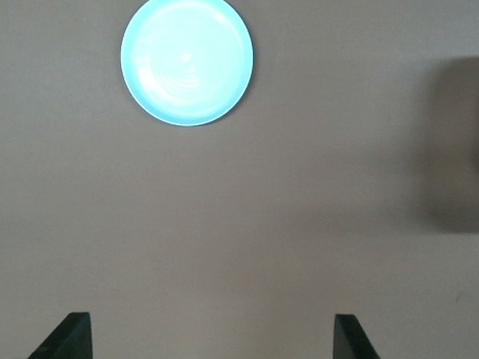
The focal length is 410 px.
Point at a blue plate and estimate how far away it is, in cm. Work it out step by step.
Position in the image: (186, 44)
Endpoints: (121, 57), (252, 57)
Span in the image = 252 − 121 = 131 px
Physical span ≈ 18.4 cm
Depth = focal length × physical span ÷ span in the image = 410 × 18.4 ÷ 131 = 57.6 cm
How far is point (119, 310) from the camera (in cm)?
66.2
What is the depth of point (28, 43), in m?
0.595
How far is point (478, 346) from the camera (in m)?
0.649
